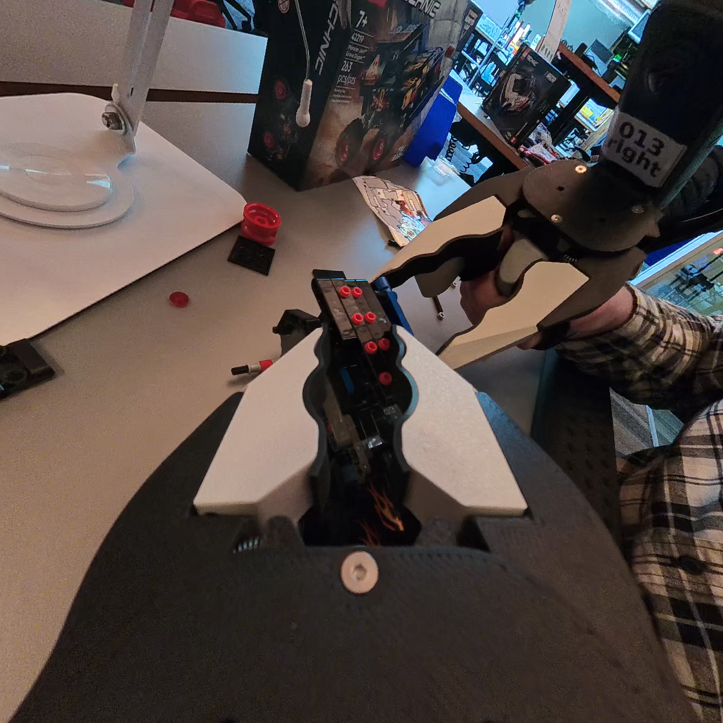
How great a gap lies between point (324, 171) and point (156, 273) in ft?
0.750

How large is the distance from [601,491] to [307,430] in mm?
317

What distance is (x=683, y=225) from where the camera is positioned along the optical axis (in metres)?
1.407

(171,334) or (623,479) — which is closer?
(171,334)

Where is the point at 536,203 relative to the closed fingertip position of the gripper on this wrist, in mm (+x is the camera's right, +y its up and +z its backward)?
(101, 76, -24)

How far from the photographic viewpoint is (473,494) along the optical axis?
0.065 metres

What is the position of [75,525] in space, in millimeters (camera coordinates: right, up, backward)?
(-123, -70, -131)

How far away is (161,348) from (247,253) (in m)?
0.109

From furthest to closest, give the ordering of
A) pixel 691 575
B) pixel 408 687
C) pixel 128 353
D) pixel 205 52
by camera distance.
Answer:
pixel 205 52
pixel 691 575
pixel 128 353
pixel 408 687

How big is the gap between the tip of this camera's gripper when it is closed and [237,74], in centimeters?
48.9

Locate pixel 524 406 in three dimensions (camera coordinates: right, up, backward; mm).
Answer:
(173, -48, -322)

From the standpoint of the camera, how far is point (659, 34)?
116 millimetres

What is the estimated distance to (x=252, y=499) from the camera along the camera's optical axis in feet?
0.208

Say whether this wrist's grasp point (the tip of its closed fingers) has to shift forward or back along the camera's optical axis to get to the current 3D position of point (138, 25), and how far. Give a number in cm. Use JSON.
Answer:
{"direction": "forward", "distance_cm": 3.4}

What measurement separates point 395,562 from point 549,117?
3563 millimetres

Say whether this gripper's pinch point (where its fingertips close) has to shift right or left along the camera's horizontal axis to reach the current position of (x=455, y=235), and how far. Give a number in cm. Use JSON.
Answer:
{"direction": "right", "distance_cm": 5.5}

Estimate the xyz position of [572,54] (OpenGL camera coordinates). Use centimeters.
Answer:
(124.2, 180.4, -178.4)

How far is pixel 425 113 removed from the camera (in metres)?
0.441

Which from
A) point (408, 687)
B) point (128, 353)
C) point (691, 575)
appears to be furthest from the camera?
point (691, 575)

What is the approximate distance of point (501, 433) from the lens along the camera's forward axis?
7.9 cm

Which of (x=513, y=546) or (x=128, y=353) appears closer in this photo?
(x=513, y=546)

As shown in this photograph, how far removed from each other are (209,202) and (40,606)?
272 mm

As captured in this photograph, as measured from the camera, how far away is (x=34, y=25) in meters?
0.279

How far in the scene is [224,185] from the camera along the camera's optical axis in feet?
0.919

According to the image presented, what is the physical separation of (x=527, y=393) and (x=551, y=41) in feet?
7.149

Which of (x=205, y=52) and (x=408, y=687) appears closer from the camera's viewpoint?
(x=408, y=687)

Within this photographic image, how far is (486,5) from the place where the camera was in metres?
3.745
